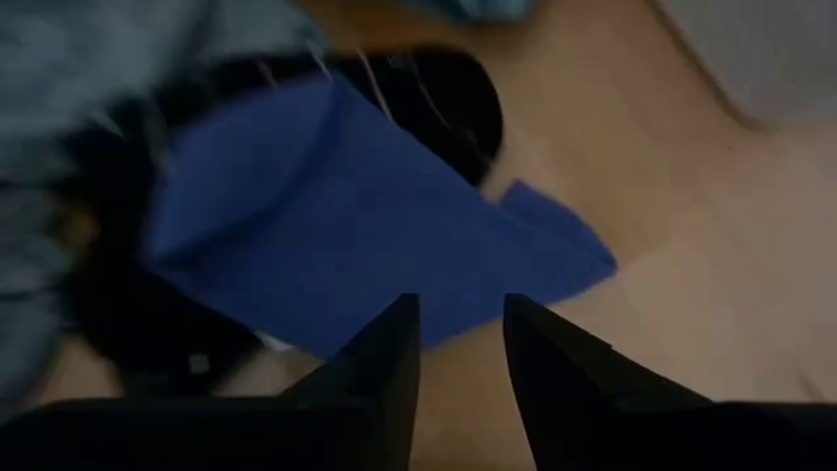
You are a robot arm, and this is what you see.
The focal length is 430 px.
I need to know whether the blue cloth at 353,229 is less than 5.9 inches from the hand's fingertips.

Yes

